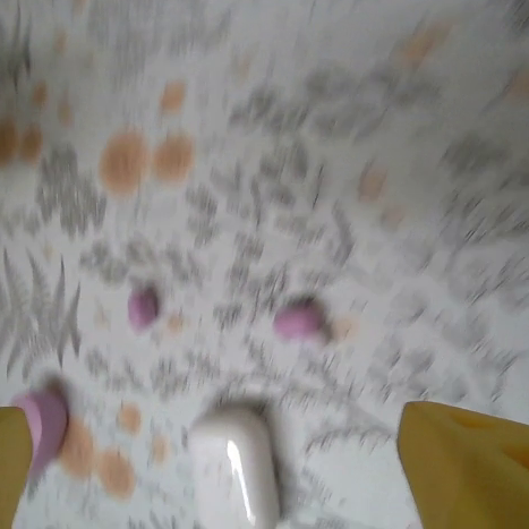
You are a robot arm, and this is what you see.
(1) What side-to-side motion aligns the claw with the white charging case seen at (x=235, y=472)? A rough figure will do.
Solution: My estimate is 1 centimeter right.
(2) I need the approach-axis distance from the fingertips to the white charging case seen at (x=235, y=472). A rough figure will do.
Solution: Roughly 8 centimeters.
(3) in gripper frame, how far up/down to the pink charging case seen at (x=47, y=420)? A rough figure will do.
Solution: Go 15 centimeters down.
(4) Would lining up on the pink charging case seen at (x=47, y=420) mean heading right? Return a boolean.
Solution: false
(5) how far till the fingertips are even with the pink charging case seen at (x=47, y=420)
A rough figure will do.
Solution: About 15 centimeters, forward only.
